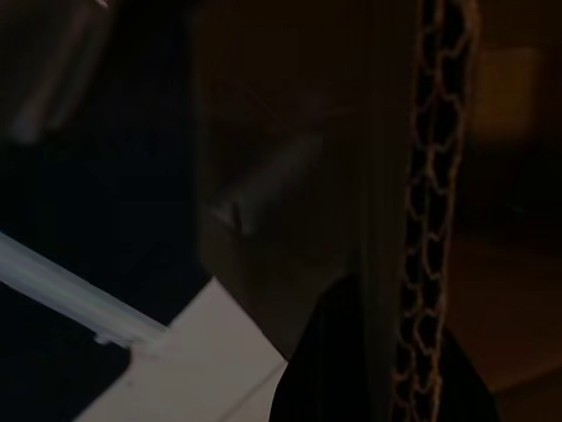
Prompt: which one is more distant the cardboard box near x=431, y=209 or the spot at pixel x=26, y=289
Response: the spot at pixel x=26, y=289

Prompt: Report the depth value at the spot at pixel x=82, y=334.
Response: approximately 616 mm

Prompt: If you stretched a string from the cardboard box near x=431, y=209 straight to the spot at pixel x=534, y=370, how long would it be?
Response: approximately 148 mm

Prompt: Quick one: the spot at pixel x=558, y=388 or the spot at pixel x=425, y=165, which is farther out from the camera?
Response: the spot at pixel x=558, y=388

Prompt: How far from the spot at pixel x=558, y=388 is the spot at pixel x=455, y=144?
Response: approximately 149 mm

